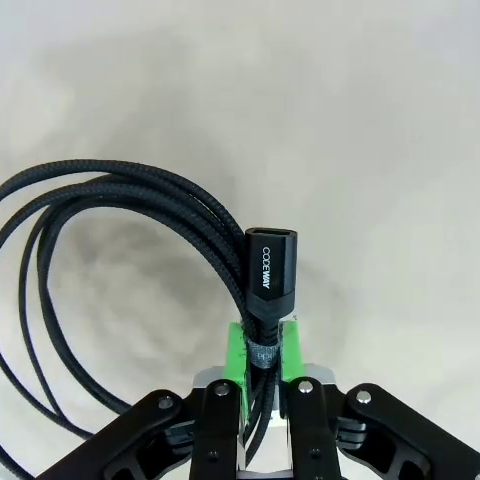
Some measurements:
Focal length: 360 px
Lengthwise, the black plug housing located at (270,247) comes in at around 3.5 centimetres.
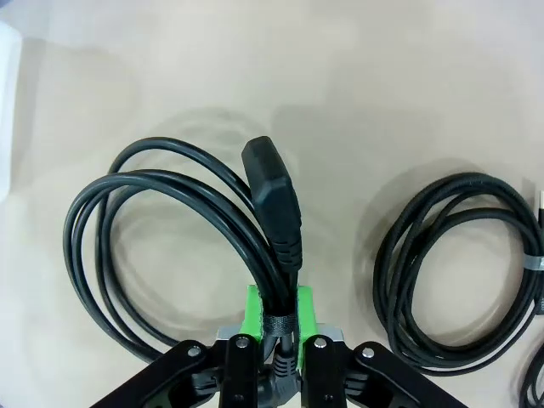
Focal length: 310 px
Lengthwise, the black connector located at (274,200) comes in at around 6.5 centimetres.
